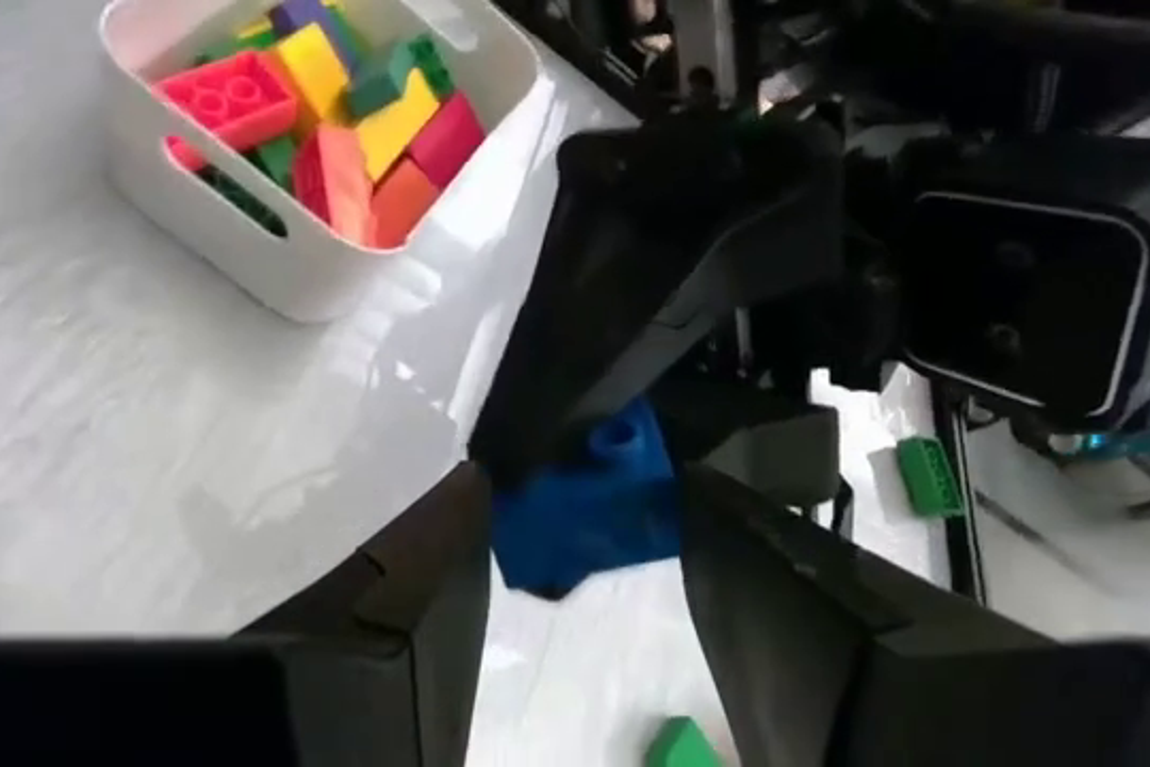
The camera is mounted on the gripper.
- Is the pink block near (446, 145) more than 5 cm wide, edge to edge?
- no
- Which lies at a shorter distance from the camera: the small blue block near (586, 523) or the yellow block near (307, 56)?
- the small blue block
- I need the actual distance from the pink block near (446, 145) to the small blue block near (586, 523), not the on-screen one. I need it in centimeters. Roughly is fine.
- 30 cm
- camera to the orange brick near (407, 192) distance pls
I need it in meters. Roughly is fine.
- 0.34 m
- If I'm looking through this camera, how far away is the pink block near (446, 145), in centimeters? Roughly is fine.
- 37 cm
